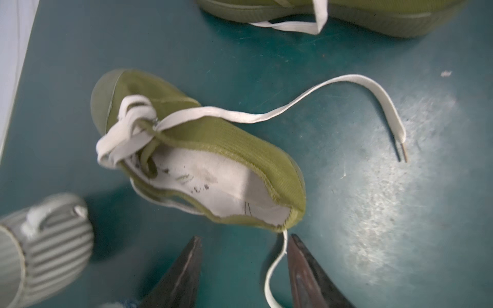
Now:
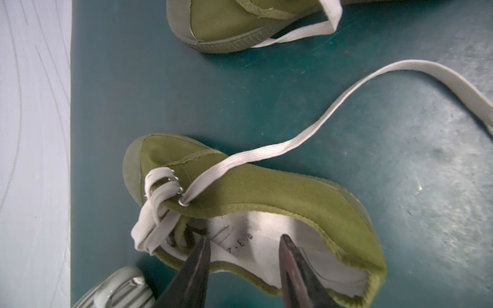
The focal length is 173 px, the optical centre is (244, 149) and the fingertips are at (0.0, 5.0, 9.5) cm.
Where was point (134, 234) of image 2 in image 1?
[99, 145]
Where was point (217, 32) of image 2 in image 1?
out of view
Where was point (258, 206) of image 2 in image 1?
[222, 150]
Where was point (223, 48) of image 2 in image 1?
[225, 12]
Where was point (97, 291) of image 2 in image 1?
[33, 207]
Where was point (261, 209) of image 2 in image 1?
[224, 153]
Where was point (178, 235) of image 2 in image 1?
[145, 156]
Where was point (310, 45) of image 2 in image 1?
[298, 40]
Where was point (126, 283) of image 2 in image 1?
[66, 209]
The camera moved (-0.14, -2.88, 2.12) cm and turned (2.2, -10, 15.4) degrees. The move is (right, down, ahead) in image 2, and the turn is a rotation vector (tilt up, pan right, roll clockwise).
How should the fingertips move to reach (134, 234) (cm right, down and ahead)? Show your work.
In image 1: (99, 145)
Lens distortion: small, but non-square pixels can throw off triangulation
Depth by eye ≈ 11.3 cm
Right of the camera ≈ -7.2 cm
Down from the camera ≈ 5.2 cm
Offset = (right, down, depth) - fingertips = (-7.2, 5.2, 11.3) - (0.0, 5.0, 9.5) = (-7.2, 0.2, 1.8) cm
Between the fingers? no
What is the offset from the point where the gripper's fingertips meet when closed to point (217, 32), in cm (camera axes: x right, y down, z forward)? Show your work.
In image 1: out of view, so can't triangulate
Depth by eye ≈ 15.2 cm
Right of the camera ≈ -2.4 cm
Down from the camera ≈ -9.6 cm
Offset = (right, down, depth) - fingertips = (-2.4, -9.6, 15.2) - (0.0, 5.0, 9.5) = (-2.4, -14.6, 5.7) cm
Between the fingers? no
